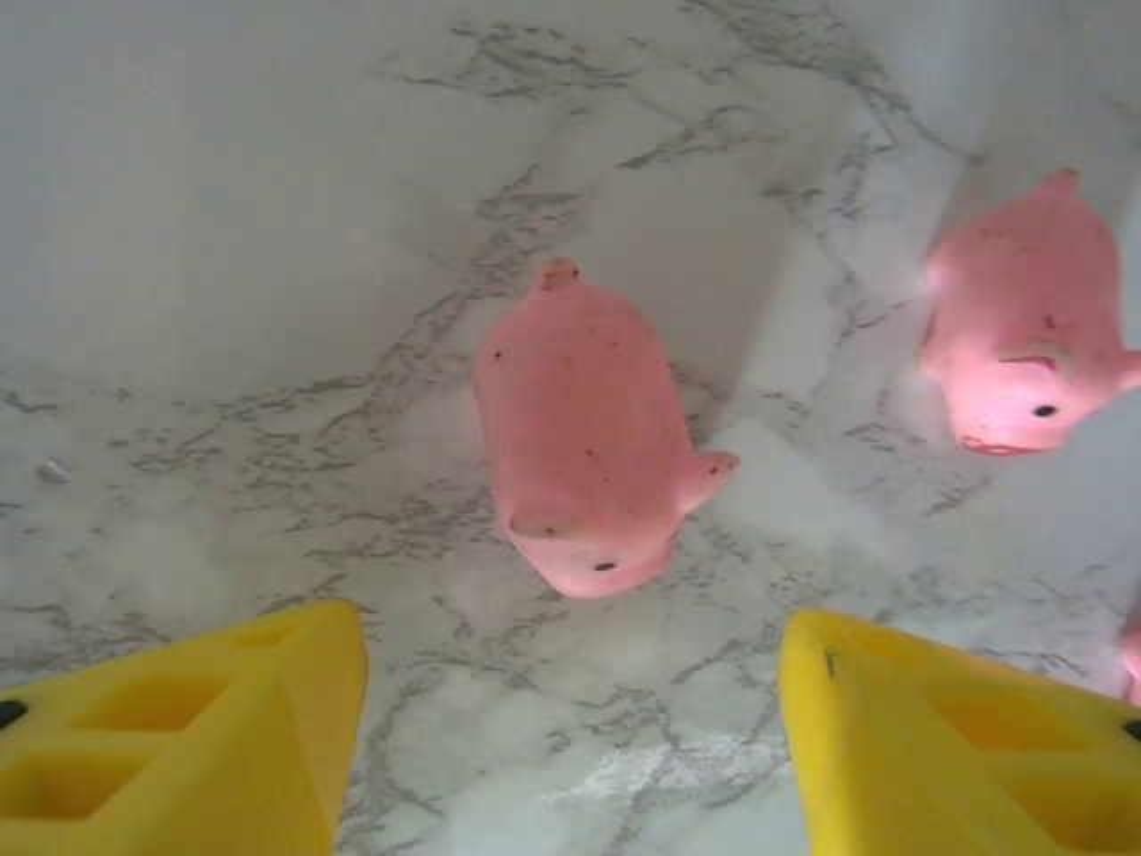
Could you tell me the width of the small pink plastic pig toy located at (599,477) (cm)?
~3.1cm
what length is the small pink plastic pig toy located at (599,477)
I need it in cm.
~4.4cm
